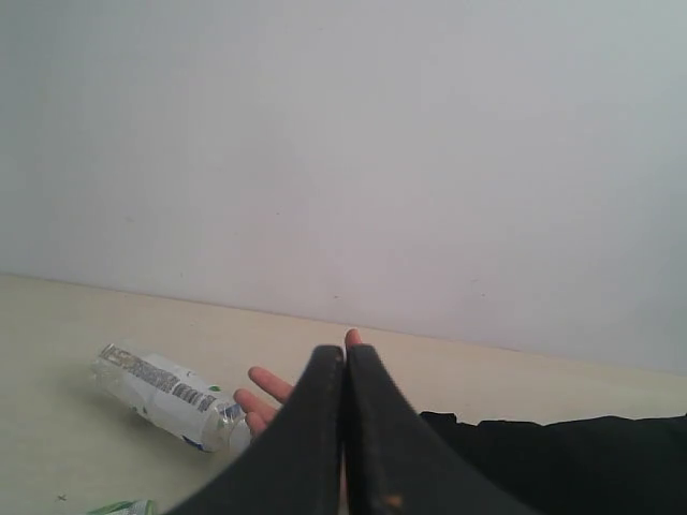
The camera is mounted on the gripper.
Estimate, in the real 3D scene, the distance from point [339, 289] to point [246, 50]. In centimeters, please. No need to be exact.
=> Close to 35 cm.
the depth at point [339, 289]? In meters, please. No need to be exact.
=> Roughly 0.79 m from the viewpoint.
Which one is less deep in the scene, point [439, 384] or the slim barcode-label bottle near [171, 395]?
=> Closer: the slim barcode-label bottle near [171, 395]
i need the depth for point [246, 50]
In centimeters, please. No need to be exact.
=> 69 cm.
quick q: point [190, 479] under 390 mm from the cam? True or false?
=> False
